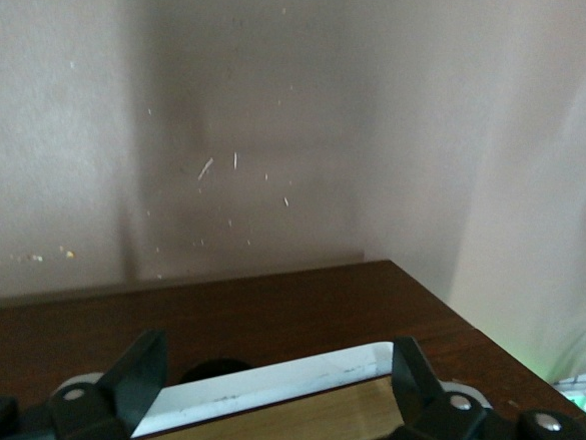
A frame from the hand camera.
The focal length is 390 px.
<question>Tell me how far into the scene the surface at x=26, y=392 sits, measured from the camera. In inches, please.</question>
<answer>7.0 inches</answer>
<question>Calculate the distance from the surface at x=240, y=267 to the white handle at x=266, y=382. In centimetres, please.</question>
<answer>14.0 centimetres</answer>
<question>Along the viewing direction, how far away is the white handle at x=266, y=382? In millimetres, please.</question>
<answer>167 millimetres</answer>
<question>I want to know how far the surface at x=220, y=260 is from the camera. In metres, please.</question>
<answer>0.291 metres</answer>
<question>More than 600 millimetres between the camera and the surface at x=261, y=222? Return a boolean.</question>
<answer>false</answer>
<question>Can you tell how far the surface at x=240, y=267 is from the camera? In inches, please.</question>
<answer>11.8 inches</answer>
